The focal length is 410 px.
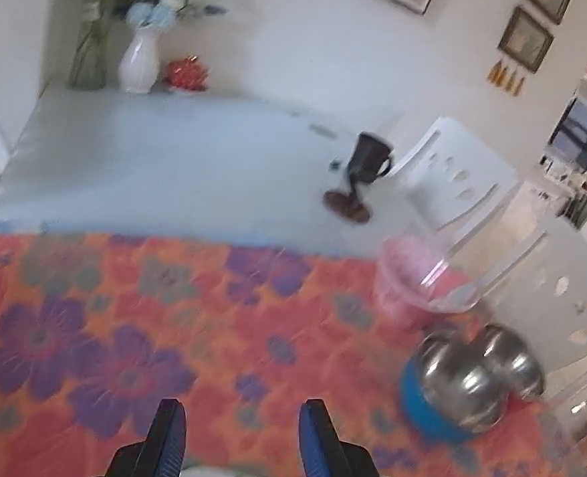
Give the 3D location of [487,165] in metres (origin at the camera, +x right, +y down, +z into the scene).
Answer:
(0.513, -0.206, 0.993)

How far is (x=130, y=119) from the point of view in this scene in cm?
75.1

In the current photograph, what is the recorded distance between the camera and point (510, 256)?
907 millimetres

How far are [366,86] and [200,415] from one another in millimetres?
1133

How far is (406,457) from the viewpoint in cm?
35.1

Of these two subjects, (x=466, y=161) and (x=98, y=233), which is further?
(x=466, y=161)

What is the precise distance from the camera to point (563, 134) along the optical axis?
144.65 inches

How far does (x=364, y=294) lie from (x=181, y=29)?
0.798 meters

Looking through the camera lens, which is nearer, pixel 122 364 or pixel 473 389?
pixel 122 364

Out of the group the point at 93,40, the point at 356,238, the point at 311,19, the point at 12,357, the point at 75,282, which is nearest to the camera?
the point at 12,357

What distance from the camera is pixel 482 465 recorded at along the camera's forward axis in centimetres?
37.3

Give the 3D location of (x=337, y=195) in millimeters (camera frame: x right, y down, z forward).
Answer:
(82, -81, 754)

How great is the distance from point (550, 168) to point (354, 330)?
14.647ft

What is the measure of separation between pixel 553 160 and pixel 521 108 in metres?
3.061

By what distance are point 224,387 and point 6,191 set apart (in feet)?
1.333

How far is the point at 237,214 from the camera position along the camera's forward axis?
1.943 feet

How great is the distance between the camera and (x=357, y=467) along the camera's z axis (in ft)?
0.267

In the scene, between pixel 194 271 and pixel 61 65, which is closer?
pixel 194 271

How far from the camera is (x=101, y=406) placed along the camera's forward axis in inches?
11.06

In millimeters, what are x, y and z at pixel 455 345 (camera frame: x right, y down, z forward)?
(182, 111, 418)

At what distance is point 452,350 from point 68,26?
955mm

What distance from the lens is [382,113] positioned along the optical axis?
129.0 centimetres

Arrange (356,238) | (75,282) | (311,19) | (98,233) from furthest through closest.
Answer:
(311,19)
(356,238)
(98,233)
(75,282)
